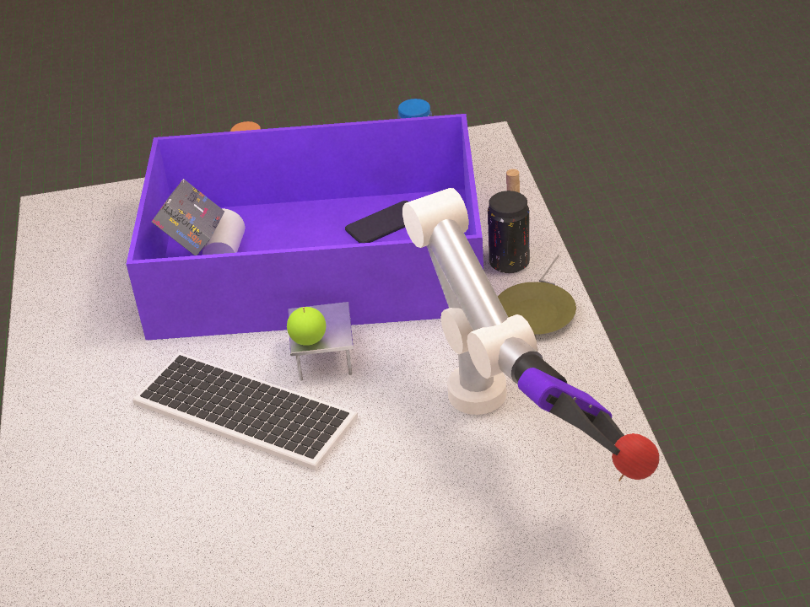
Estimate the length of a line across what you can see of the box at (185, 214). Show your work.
True size ~ 9.7 cm
Opposite edges: (167, 200), (212, 235)
Apparent size = sqrt((212 - 167)**2 + (235 - 200)**2) = 57 px
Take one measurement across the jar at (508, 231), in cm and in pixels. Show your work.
True size ~ 14.9 cm
Opposite edges: (508, 190), (508, 272)
Apparent size = 272 - 190 = 82 px
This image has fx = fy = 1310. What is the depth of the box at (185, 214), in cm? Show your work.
Depth = focal length * true size / apparent size = 1310 * 9.7 / 57 = 222.9 cm
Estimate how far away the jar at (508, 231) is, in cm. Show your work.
Depth = focal length * true size / apparent size = 1310 * 14.9 / 82 = 238.0 cm
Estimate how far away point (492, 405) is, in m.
2.093
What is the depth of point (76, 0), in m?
5.069
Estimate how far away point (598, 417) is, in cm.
179.3
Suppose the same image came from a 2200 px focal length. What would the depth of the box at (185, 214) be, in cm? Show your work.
Depth = focal length * true size / apparent size = 2200 * 9.7 / 57 = 374.4 cm
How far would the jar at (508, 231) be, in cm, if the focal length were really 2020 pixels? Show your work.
Depth = focal length * true size / apparent size = 2020 * 14.9 / 82 = 367.0 cm
